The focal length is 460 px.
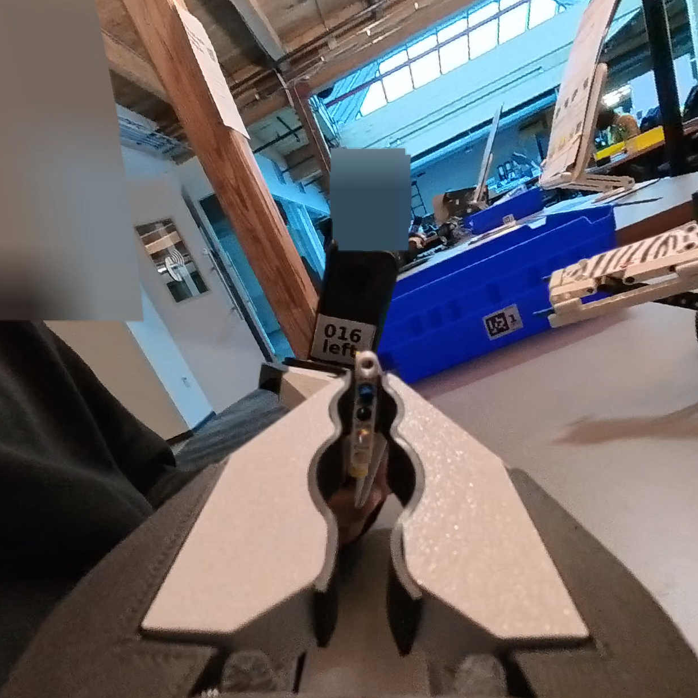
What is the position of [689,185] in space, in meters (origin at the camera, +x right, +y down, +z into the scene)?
(0.650, -0.300, 0.906)

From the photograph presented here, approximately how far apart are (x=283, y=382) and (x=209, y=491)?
11.9cm

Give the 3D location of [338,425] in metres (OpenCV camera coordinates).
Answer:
(-0.003, 0.019, 0.106)

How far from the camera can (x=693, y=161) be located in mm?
3534

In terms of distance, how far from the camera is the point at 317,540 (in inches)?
2.90

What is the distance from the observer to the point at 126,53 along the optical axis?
4.822 metres

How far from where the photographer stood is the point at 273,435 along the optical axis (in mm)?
103

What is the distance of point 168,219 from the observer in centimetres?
516.0

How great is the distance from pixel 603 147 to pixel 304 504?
5261 mm

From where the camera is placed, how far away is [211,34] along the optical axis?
5.261m

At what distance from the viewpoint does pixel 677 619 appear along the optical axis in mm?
150

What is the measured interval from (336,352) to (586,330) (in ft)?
1.008

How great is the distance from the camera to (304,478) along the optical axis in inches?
3.49

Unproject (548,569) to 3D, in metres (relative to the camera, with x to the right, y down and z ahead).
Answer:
(0.032, 0.035, 0.067)

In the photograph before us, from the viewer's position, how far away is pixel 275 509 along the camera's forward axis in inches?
3.16

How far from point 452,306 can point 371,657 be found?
0.401 meters
